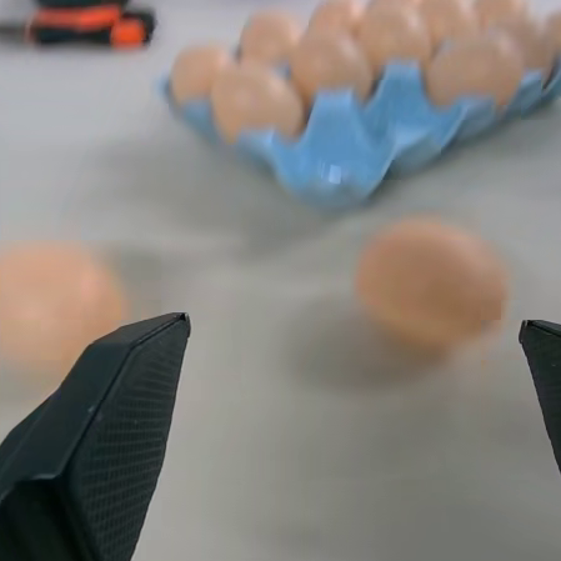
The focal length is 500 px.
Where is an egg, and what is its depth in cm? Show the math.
Location: (430, 281)
Edges: (359, 258), (503, 312)
Size in the image = √((503 - 359)² + (312 - 258)²) = 154 px
Physical size ≈ 4.9 cm
Depth = focal length · physical size / size in the image = 500 · 4.9 / 154 = 15.9 cm
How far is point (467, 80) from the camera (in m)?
0.255
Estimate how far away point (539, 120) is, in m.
0.293
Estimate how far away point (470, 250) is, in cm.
15.3
